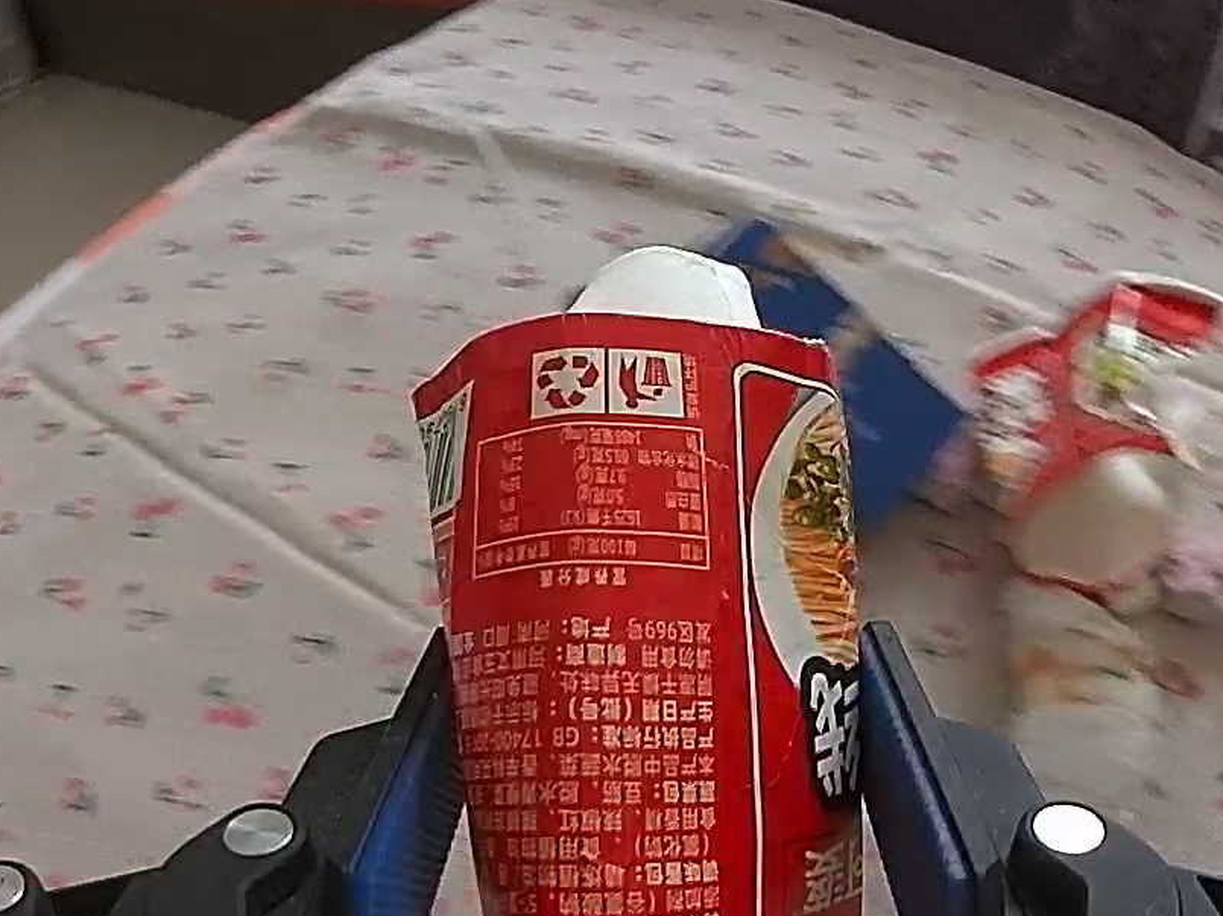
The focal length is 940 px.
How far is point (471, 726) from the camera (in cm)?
9.6
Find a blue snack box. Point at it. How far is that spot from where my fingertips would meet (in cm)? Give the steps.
Where the fingertips would meet: pixel (662, 667), depth ~ 13.1 cm
Blue snack box: pixel (881, 388), depth ~ 27.2 cm
Forward = object depth - fingertip depth = 27.2 - 13.1 = 14.1 cm
Right of the fingertips ~ 6.4 cm
Down from the fingertips ~ -4.5 cm
Distance = sqrt(forward**2 + right**2 + down**2) = sqrt(14.1**2 + 6.4**2 + (-4.5)**2) = 16.1 cm
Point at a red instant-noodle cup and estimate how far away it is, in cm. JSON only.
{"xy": [646, 632], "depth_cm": 9.3}
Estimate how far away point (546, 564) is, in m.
0.096
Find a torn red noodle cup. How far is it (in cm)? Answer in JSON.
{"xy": [1077, 403], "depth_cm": 23.7}
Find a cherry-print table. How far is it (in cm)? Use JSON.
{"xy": [225, 480], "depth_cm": 28.8}
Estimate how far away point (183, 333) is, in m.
0.333
